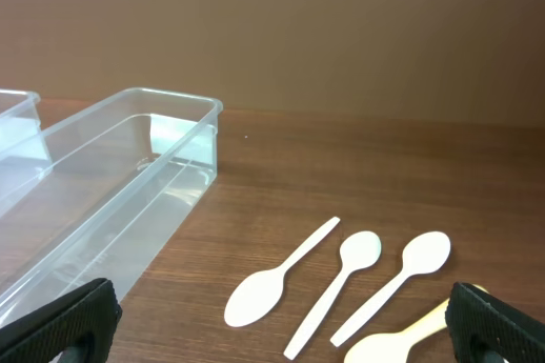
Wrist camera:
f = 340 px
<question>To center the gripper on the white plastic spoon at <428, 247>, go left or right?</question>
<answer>Right.</answer>
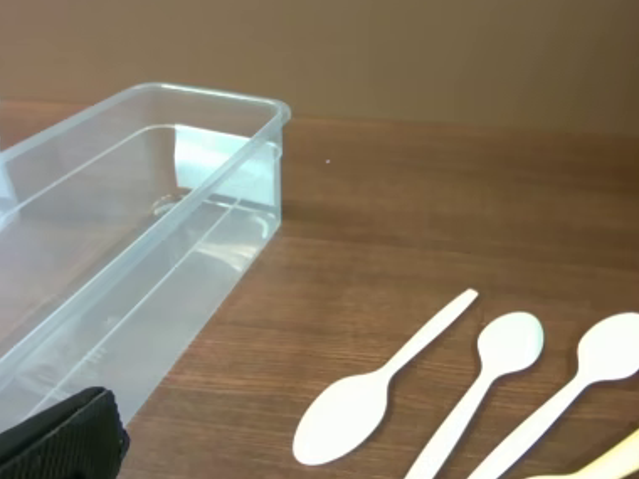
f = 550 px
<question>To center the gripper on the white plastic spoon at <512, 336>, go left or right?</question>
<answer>Right.</answer>
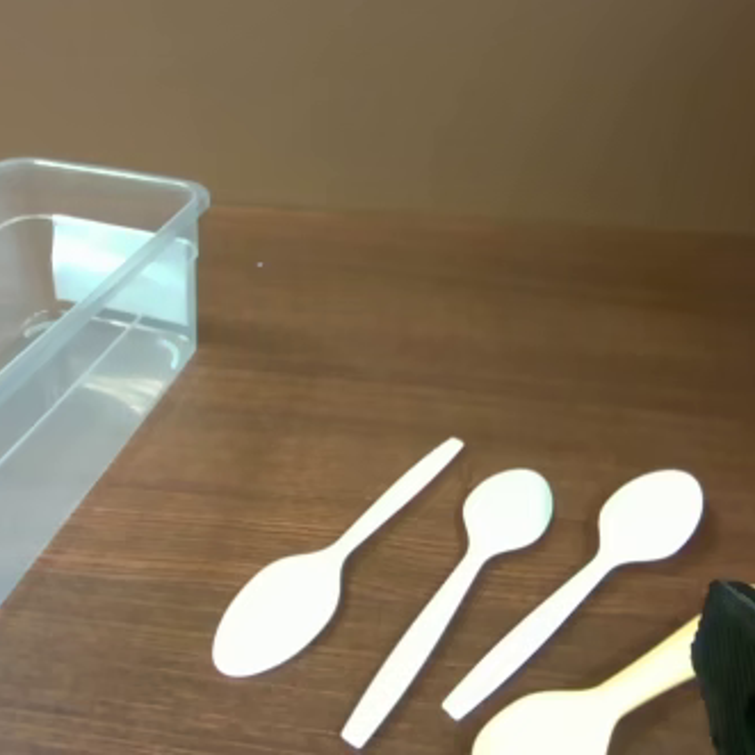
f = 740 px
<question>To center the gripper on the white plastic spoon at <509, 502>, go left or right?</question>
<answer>Right.</answer>
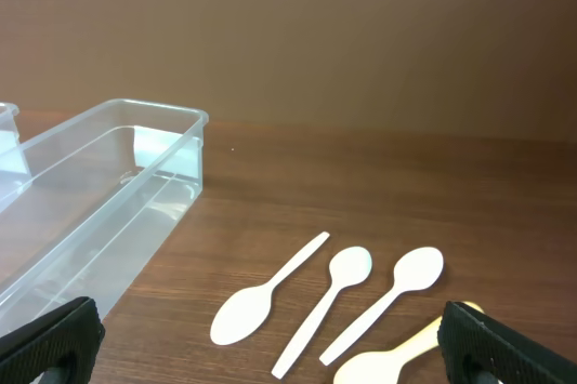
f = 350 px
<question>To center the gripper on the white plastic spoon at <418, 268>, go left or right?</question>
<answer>Right.</answer>
